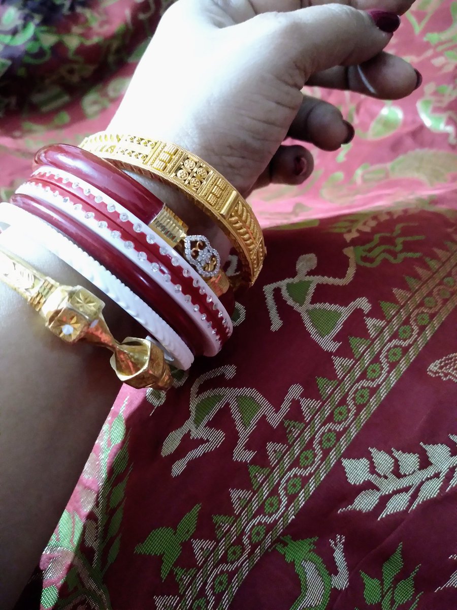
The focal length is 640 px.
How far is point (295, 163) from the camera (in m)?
0.248
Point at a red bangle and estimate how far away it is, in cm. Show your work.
Location: (117, 269)
Endpoints: (16, 194), (203, 342)
Span in the image = sqrt((203 - 16)**2 + (342 - 194)**2) = 238 px
Actual span ~ 6.3 cm
Distance = focal length * actual span / span in the image = 640 * 6.3 / 238 = 16.9 cm
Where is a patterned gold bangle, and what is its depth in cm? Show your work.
Location: (192, 186)
Endpoints: (100, 131), (265, 249)
Span in the image = sqrt((265 - 100)**2 + (249 - 131)**2) = 203 px
Actual span ~ 5.6 cm
Distance = focal length * actual span / span in the image = 640 * 5.6 / 203 = 17.7 cm
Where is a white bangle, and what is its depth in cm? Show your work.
Location: (121, 215)
Endpoints: (43, 165), (230, 332)
Span in the image = sqrt((230 - 43)**2 + (332 - 165)**2) = 251 px
Actual span ~ 6.7 cm
Distance = focal length * actual span / span in the image = 640 * 6.7 / 251 = 17.1 cm
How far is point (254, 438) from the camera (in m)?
0.180
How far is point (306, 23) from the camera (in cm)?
19.3
